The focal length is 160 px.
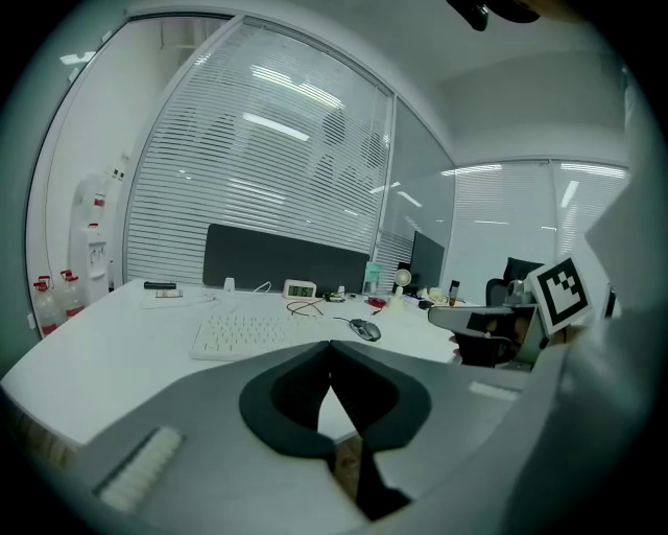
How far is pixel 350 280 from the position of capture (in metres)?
0.86

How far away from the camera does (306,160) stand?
2.236 ft

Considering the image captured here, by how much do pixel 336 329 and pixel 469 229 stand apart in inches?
79.50

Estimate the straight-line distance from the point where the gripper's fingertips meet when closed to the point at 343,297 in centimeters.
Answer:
71.8

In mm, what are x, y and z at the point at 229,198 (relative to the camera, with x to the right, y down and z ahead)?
(-415, -275, 542)

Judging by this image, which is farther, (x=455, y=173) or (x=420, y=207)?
(x=455, y=173)

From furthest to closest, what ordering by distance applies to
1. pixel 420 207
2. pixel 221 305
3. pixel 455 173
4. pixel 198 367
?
pixel 455 173 → pixel 420 207 → pixel 221 305 → pixel 198 367

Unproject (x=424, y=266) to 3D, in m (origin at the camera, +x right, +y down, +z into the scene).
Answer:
(0.678, 0.007, 1.062)

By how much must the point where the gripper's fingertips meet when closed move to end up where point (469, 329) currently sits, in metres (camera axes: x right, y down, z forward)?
(0.134, 0.013, 0.016)

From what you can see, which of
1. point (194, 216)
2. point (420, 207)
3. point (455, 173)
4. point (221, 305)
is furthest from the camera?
point (455, 173)

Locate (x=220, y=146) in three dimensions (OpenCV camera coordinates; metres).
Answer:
(-0.458, -0.492, 0.476)

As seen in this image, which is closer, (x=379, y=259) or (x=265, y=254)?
(x=265, y=254)

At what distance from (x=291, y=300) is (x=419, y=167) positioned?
4.735 feet

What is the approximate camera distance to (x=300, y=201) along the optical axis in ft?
2.31

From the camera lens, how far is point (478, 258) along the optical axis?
1397 millimetres

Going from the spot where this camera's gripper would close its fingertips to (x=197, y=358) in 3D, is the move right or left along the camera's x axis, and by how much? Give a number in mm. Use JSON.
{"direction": "left", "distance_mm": 252}

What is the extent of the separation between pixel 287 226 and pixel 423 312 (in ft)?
2.67

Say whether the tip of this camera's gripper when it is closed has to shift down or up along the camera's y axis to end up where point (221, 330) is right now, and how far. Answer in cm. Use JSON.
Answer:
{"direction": "down", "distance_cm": 8.5}

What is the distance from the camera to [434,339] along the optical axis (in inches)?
18.90

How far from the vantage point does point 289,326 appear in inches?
14.57

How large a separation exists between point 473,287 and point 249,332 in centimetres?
207.6

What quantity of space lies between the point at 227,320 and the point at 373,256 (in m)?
0.83

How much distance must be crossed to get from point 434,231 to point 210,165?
1.75m

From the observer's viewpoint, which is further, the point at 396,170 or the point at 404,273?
the point at 396,170

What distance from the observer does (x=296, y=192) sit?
69.0 centimetres

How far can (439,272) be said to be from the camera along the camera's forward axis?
51.45 inches

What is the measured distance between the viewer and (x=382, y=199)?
94.2 centimetres
